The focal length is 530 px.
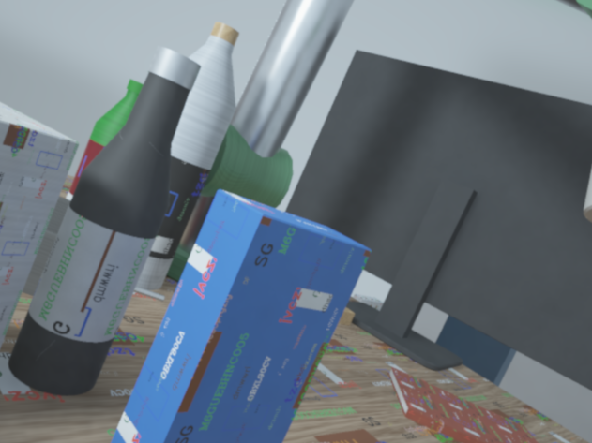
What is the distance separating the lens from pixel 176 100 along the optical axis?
0.33 meters

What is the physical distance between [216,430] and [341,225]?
2.496 feet

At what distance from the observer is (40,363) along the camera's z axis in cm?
32.4

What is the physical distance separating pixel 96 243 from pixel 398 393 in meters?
0.44

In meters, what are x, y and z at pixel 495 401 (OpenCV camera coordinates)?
(0.296, 0.267, 0.800)

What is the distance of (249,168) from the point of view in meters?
0.68

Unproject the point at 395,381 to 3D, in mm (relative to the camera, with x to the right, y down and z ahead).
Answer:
(122, 198, 658)

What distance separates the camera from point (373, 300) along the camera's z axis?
8.832ft

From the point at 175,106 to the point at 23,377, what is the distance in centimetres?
19.9

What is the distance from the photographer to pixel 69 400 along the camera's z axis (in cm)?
33.2

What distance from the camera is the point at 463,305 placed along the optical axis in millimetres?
870

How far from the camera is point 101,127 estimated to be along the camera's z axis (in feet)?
2.04

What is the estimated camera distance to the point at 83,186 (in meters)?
0.32

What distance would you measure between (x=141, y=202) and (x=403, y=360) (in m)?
0.58

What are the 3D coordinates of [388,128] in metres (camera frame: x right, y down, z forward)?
(0.172, -0.173, 0.989)

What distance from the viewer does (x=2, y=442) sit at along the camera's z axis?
0.27 meters
